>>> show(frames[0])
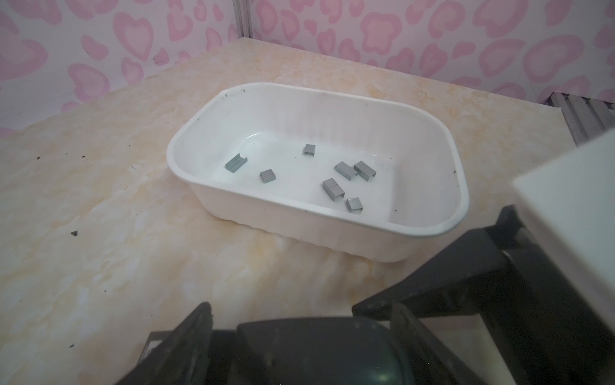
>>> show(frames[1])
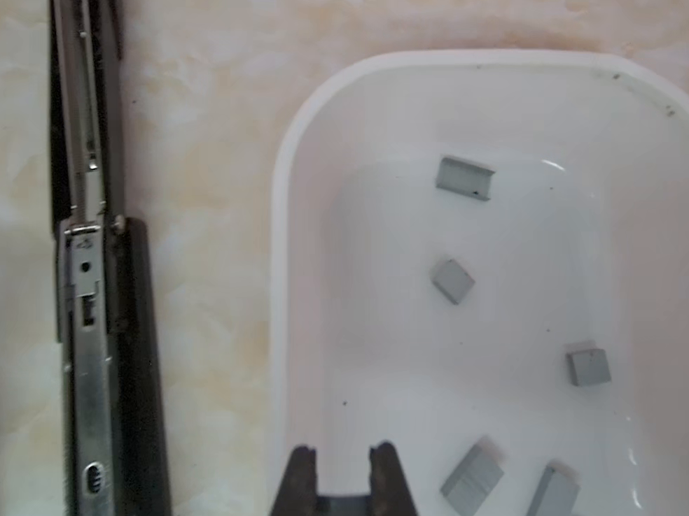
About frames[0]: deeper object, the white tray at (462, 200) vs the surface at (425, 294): The white tray at (462, 200)
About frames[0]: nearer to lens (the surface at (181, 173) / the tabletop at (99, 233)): The surface at (181, 173)
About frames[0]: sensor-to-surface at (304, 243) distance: 20.2 cm
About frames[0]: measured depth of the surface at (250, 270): 18.5 cm
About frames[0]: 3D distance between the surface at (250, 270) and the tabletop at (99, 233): 15.3 cm
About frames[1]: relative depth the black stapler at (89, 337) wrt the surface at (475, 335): -3.5 cm
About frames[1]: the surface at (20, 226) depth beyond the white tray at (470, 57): 4.6 cm
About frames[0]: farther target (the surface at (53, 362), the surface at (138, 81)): The surface at (138, 81)
